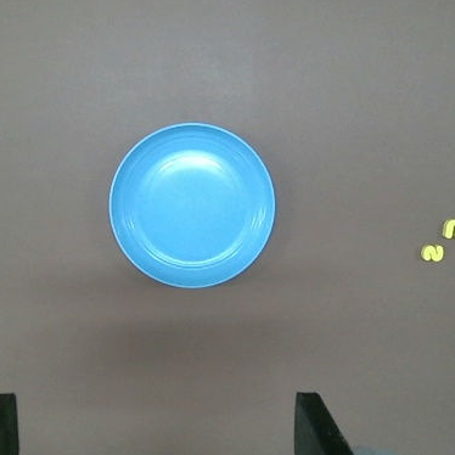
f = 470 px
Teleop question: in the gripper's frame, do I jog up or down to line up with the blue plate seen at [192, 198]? It's up.
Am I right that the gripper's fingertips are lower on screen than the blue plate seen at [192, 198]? Yes.
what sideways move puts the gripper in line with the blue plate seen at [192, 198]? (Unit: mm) 16 mm right or so.
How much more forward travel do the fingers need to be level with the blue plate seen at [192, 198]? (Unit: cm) That'd be 42.2 cm.
